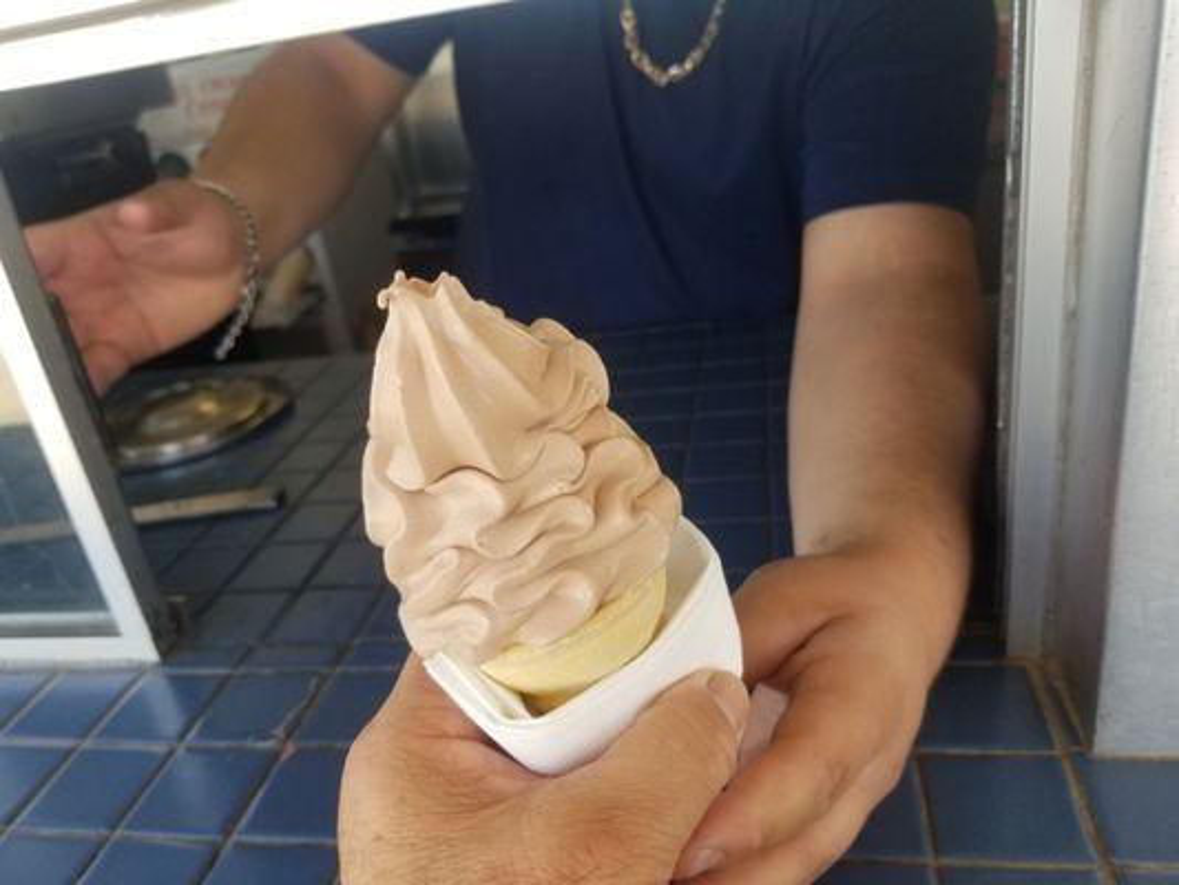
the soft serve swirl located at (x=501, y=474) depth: 0.361 m
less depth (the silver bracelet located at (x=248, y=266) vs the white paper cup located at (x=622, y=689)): the white paper cup
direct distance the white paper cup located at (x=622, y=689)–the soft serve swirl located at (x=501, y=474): 0.062 m
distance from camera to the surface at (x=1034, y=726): 0.437 m
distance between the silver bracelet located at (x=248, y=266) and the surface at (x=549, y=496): 0.382 m
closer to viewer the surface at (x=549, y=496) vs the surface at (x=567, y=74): the surface at (x=549, y=496)
